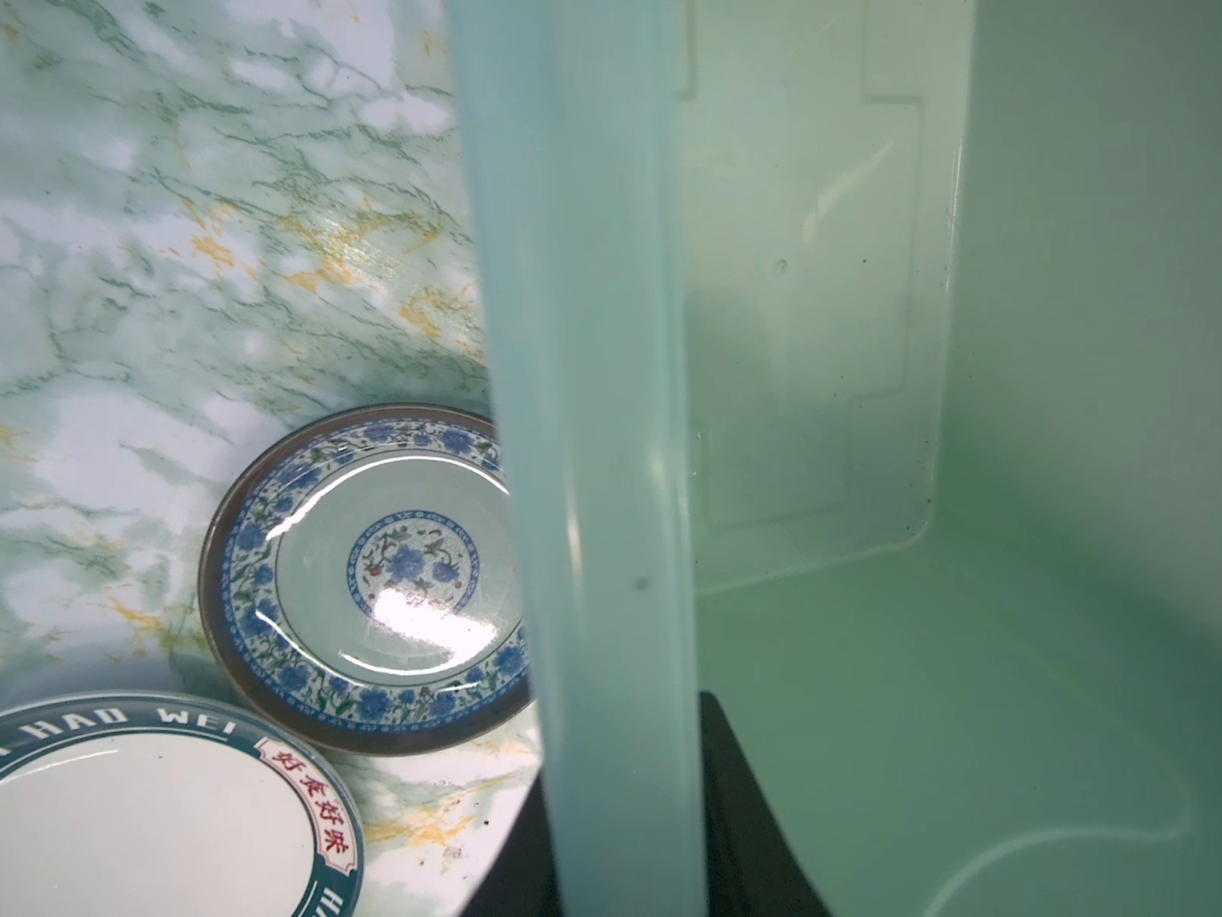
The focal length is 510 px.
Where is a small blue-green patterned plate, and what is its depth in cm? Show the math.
Location: (361, 590)
Edge pixels: (337, 414), (380, 753)
Size in the image = √((380 − 337)² + (753 − 414)²) = 342 px
Physical size ≈ 15.2 cm
Distance from the camera = focal length × physical size ÷ size in the image = 510 × 15.2 ÷ 342 = 22.7 cm
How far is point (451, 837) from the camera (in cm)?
27.1
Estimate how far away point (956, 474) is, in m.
0.269
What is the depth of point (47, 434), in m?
0.183
